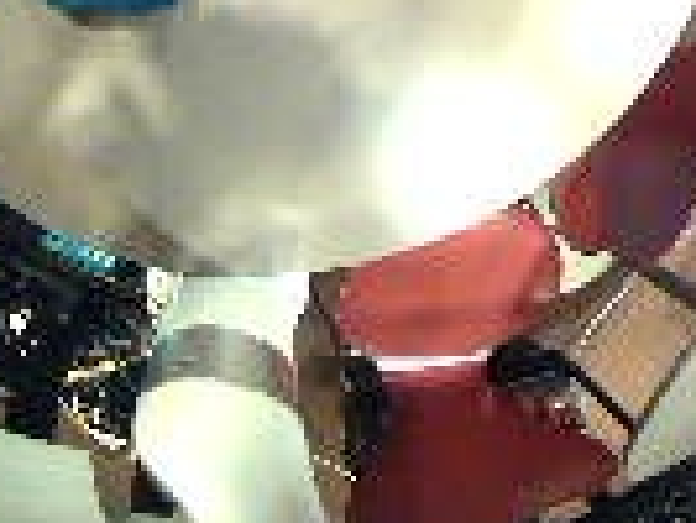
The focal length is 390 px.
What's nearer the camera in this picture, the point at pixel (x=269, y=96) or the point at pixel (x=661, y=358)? point at pixel (x=269, y=96)
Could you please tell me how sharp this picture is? Blurry and low in detail.
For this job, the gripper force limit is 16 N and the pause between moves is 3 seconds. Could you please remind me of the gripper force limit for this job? 16 N
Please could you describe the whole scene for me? A large, pale, shiny surface with a curved lower edge fills the top of the view. Below it are a rounded white shape with a grey band, glossy red areas, and tan and brown parts on the right. A dark, speckled area with bright glints is on the left.
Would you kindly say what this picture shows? It shows a blurry close view of a large pale surface with a curved edge, with red, white, dark and brown shapes around it.
